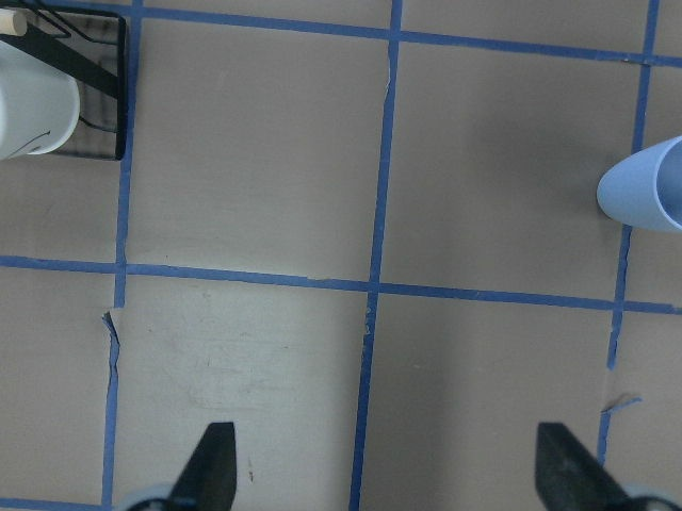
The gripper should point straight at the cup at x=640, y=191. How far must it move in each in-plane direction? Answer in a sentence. Adjust 224 millimetres right and 84 millimetres up.
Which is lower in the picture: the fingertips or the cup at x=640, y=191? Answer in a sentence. In the picture, the fingertips appear lower than the cup at x=640, y=191.
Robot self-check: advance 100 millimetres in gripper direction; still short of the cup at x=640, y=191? yes
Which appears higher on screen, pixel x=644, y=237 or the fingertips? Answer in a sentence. Pixel x=644, y=237 is higher in the photo.
